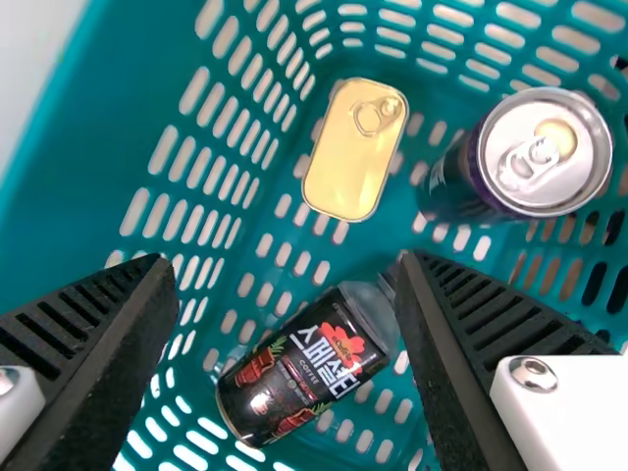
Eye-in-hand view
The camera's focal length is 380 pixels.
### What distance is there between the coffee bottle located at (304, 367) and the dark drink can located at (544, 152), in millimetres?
roughly 185 mm

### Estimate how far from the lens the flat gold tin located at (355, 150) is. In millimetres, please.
roughly 272 mm

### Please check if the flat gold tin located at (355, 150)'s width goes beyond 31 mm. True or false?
true

